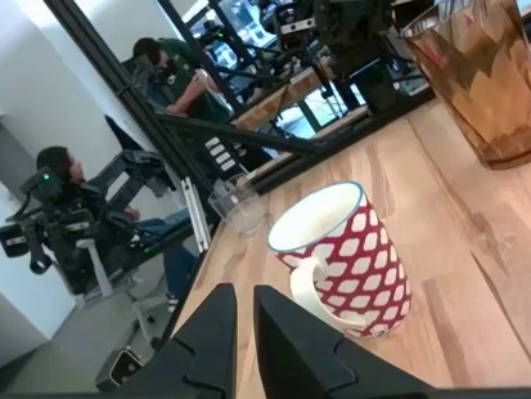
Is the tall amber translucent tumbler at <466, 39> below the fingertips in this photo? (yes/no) no
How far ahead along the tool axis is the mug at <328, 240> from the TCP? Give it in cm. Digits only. 17.2
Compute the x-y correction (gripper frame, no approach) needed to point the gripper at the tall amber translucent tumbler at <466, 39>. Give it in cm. right 19.5 and up 8.2
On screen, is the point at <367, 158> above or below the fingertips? above
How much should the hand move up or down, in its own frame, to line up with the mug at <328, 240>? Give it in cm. down 5.2
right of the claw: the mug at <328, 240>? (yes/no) yes
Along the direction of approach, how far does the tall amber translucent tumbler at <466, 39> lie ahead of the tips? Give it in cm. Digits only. 27.7
